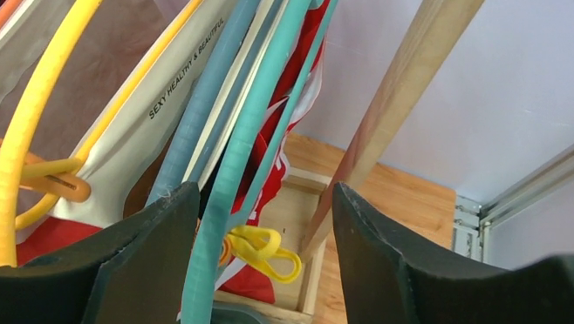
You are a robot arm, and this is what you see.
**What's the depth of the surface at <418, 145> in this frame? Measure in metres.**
0.662 metres

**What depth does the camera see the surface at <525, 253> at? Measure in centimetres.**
61.4 centimetres

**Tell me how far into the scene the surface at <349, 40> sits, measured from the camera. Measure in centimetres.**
53.2 centimetres

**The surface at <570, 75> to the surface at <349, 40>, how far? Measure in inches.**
11.1 inches

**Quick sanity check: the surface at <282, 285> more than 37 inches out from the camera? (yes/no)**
no

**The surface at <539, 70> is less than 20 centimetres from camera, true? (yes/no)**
no

